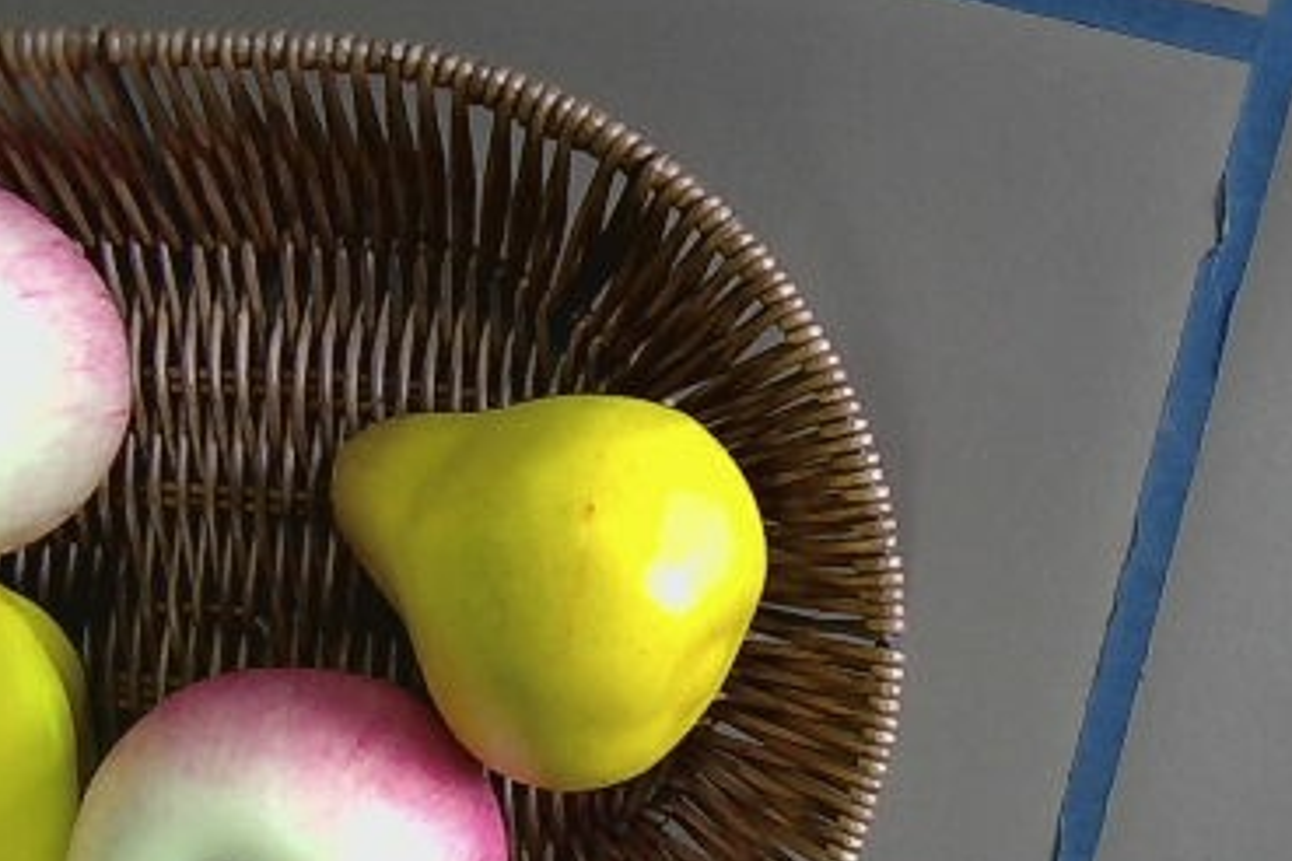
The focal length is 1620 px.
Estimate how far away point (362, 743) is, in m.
0.305
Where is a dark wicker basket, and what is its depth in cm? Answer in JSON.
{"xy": [341, 232], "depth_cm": 34.5}
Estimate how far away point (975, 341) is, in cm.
35.5
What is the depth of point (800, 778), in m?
0.336
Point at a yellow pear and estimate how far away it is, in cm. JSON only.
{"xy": [565, 547], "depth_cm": 28.3}
